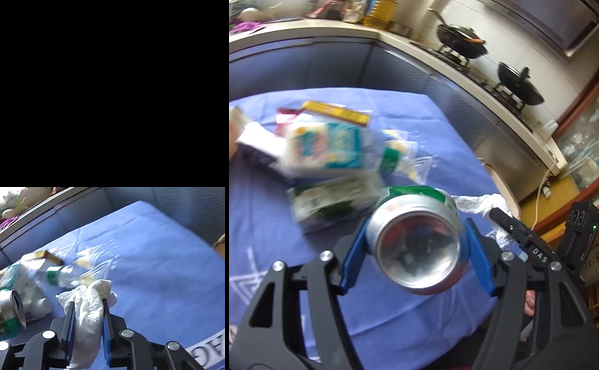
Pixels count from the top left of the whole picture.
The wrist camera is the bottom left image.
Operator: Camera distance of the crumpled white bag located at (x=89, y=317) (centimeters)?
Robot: ~10.4 centimeters
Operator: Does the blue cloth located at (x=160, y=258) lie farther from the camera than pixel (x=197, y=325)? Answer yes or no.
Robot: yes
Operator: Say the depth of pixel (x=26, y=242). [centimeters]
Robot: ~72.6 centimeters
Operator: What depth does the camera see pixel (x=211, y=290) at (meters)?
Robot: ~0.184 meters
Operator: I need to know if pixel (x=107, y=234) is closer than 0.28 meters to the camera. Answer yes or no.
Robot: no
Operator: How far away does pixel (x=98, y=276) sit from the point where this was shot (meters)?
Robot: ~0.289 meters
